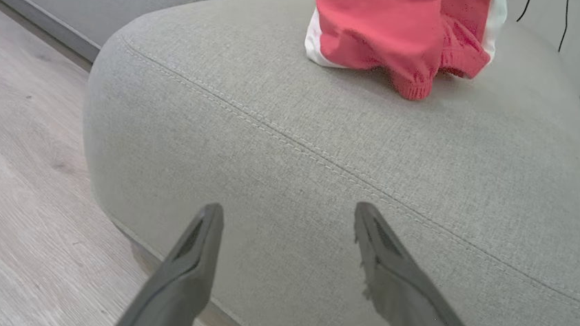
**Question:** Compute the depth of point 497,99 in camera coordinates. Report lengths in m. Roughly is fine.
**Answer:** The camera is 0.37 meters from point 497,99.

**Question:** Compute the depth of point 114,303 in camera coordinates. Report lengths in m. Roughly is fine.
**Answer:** The camera is 0.45 meters from point 114,303.

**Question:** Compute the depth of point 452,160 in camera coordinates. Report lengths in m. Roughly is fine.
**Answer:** The camera is 0.27 meters from point 452,160.

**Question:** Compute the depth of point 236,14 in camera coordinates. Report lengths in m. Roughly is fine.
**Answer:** The camera is 0.39 meters from point 236,14.

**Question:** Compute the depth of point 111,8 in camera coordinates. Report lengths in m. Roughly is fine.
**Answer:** The camera is 0.67 meters from point 111,8.

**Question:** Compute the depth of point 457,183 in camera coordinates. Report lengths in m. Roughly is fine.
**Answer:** The camera is 0.26 meters from point 457,183.

